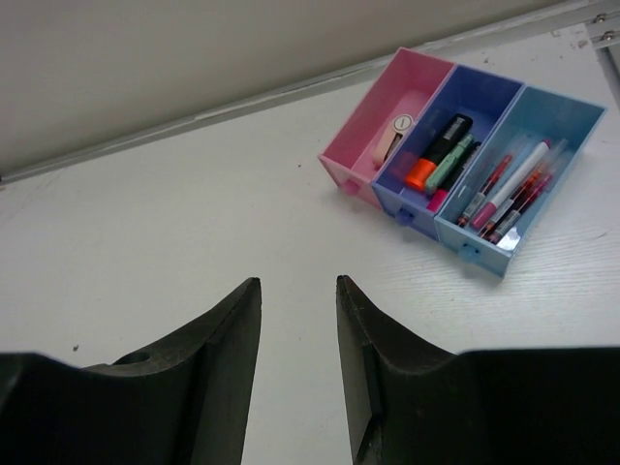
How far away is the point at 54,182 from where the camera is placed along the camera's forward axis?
723 millimetres

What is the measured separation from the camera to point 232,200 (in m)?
0.547

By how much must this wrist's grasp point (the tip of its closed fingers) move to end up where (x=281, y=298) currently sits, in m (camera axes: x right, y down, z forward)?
(-0.032, 0.058, 0.316)

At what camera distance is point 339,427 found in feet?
1.281

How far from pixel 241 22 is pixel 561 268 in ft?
1.543

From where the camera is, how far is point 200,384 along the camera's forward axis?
0.222 feet

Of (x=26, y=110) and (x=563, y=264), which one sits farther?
(x=26, y=110)

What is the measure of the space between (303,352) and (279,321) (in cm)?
4.8

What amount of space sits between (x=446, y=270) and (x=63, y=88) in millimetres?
624

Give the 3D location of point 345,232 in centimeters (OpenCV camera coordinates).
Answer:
(4.0, -0.4, 46.6)

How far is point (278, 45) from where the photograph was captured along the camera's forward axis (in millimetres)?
531

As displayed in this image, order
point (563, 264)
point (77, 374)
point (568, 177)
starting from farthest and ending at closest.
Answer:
point (568, 177) → point (563, 264) → point (77, 374)

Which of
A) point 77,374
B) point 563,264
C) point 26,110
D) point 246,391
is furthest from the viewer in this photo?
point 26,110

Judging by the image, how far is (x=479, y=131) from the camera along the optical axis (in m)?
0.442

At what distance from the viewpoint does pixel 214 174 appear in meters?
0.577

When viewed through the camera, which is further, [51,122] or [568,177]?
[51,122]

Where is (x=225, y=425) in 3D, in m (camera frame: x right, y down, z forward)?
(-0.019, 0.043, 0.085)

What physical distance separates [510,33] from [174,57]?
455 millimetres

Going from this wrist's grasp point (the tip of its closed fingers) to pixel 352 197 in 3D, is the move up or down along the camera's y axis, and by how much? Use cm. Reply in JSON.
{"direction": "up", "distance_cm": 6.7}

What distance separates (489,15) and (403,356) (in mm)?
568

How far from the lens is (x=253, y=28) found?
50.0 centimetres

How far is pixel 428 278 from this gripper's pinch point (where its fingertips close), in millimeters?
294

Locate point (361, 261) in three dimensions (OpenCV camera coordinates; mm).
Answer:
(58, 30, 445)

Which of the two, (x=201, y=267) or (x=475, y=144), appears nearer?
(x=475, y=144)

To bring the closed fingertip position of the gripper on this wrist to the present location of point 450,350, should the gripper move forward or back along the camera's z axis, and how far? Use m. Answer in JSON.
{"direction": "forward", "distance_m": 0.230}

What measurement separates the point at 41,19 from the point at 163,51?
5.67 inches

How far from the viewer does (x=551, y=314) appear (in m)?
0.359
